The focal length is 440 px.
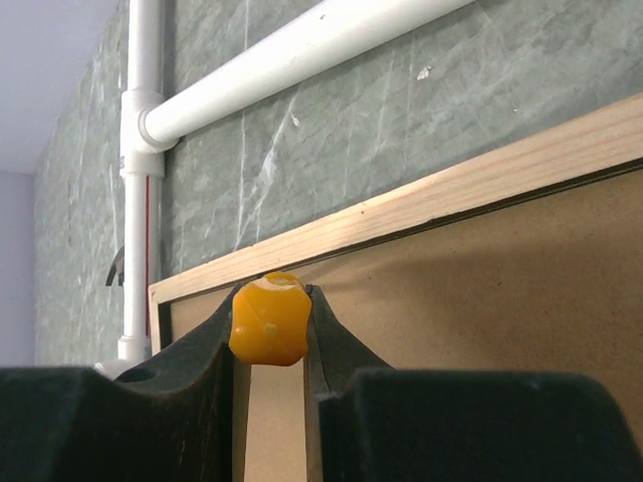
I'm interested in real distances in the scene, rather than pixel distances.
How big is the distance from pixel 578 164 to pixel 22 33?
594 millimetres

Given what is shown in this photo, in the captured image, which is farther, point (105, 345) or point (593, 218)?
point (105, 345)

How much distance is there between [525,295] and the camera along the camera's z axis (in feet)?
0.427

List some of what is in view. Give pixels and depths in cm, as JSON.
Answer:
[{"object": "yellow knob", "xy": [270, 329], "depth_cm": 9.4}]

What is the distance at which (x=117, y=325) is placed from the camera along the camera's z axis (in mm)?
419

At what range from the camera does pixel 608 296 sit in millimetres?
115

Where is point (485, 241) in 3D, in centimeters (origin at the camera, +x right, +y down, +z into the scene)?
(5.1, 0.0, 13.9)

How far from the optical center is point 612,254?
0.377 ft

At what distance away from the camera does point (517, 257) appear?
132mm

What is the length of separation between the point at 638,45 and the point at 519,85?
31mm

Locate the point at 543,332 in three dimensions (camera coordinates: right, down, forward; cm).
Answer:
(6.2, 2.6, 12.6)

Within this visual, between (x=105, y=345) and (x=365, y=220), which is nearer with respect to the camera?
(x=365, y=220)

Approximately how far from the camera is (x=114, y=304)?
428 mm

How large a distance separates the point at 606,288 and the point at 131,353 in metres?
0.301

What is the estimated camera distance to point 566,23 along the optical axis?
0.133 metres

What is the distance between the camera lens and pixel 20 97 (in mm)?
591

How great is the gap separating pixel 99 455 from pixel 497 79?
6.11 inches

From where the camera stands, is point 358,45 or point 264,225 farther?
point 264,225
